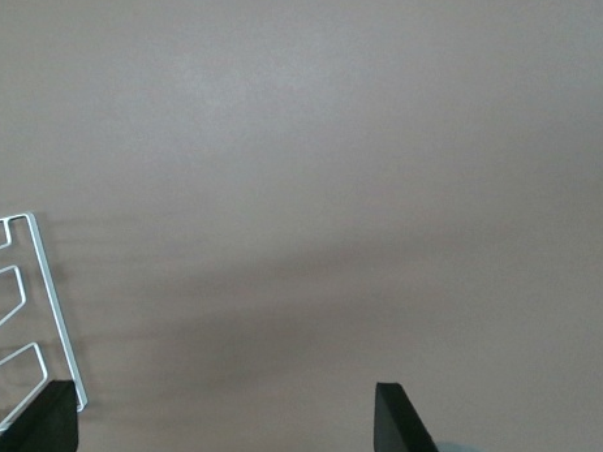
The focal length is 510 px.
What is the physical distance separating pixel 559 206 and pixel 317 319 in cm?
29.1

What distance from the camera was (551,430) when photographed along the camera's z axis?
60.5 centimetres

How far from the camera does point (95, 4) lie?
501mm

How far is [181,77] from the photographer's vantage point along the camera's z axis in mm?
518

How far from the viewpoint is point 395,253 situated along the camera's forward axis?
0.56 metres

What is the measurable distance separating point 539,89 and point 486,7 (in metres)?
0.10

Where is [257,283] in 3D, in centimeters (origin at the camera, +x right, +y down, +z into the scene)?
(-4.9, 6.2, 55.6)

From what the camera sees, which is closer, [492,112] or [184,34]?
[184,34]

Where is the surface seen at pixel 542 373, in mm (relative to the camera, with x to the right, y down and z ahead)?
(268, 164, 595)

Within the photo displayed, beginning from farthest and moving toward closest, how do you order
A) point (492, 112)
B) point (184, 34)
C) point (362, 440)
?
point (362, 440) → point (492, 112) → point (184, 34)

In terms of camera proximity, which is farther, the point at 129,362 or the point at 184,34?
the point at 129,362

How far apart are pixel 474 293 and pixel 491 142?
16.6cm

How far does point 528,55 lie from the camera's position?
543 mm

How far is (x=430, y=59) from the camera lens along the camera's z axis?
536 mm

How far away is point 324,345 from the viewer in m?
0.57

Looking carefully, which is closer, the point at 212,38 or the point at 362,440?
the point at 212,38

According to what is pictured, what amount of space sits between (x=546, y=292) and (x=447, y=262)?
116 mm

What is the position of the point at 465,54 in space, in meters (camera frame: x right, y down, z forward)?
(0.173, -0.182, 0.538)

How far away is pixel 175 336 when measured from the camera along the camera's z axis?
0.56 m

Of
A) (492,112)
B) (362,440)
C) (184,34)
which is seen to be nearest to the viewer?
(184,34)

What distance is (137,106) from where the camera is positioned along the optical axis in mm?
519

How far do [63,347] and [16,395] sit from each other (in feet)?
0.26

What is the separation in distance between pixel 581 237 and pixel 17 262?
619 mm
